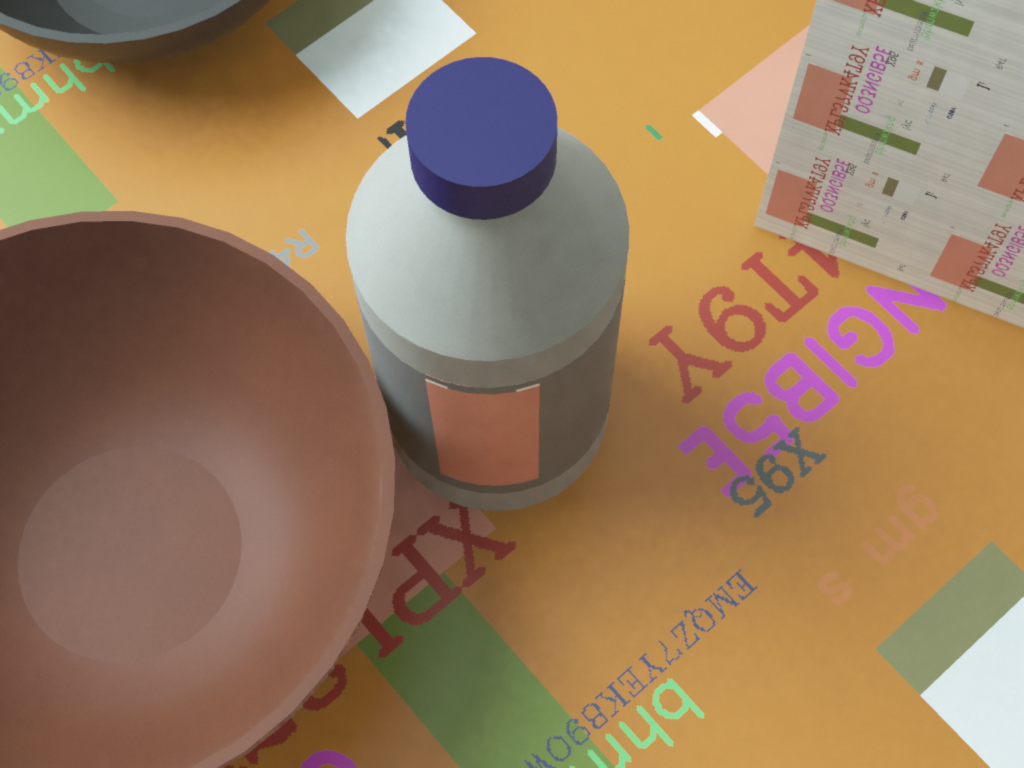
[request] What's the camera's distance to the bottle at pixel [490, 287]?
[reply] ~12 in.
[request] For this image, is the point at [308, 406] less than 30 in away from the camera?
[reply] Yes.
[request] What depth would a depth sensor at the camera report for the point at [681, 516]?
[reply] ~16 in.
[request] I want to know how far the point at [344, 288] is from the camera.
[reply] ~18 in.
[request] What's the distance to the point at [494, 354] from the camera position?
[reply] ~13 in.
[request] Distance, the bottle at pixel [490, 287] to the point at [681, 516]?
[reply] ~5 in.
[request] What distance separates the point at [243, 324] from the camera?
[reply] ~16 in.
